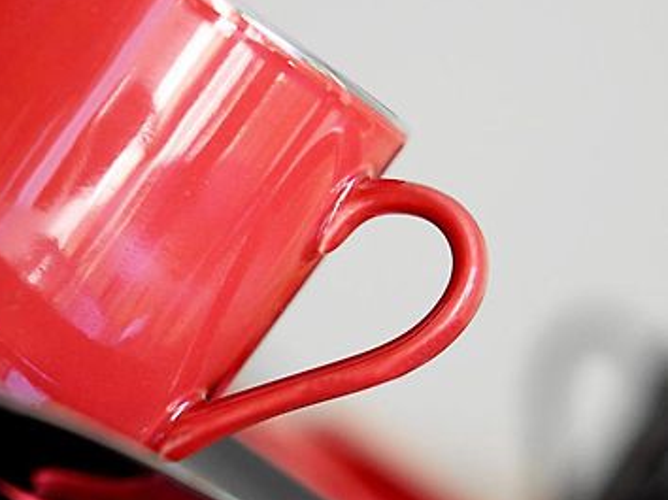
What depth does the camera see the curved handle loop at (368,361) at in centimeters? Leave out the unit.
37.1
Depth estimate for the spot at (342,204), please. [centimeters] Leave out the unit.
37.5
So how far is the spot at (165,414) from the curved handle loop at (368,361) in centimeters? Leave out the unit.
3.4
Distance between the spot at (342,204) and the spot at (267,206) please
[centimeters] Leave out the unit.
1.8
Along the viewing direction, how far away is the spot at (165,414) in centimeters? Leave out the unit.
37.2
Does the gap between the lens and the spot at (267,206) exceed 20 centimeters?
Yes
